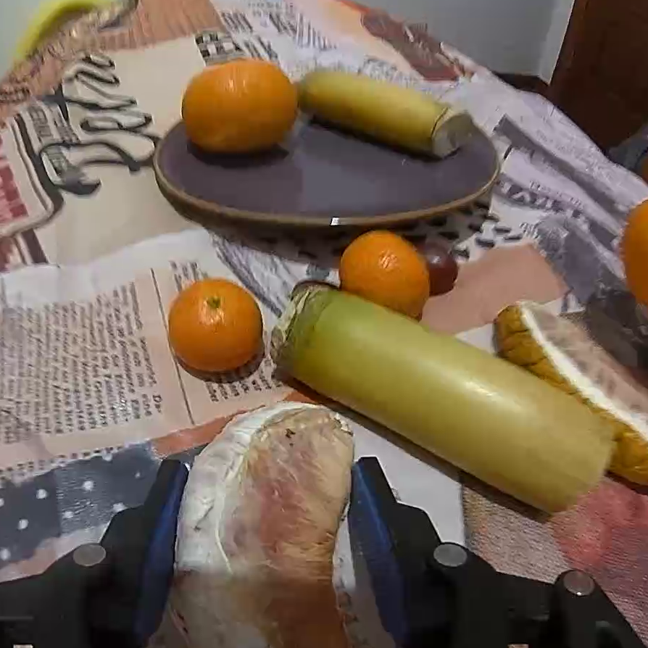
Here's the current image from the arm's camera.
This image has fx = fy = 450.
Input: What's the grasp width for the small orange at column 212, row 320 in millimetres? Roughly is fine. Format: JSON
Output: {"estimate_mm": 32}
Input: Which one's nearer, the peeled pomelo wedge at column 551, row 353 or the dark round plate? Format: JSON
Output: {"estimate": "peeled pomelo wedge"}
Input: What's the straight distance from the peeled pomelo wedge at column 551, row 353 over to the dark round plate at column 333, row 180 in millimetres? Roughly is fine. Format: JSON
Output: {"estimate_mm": 142}
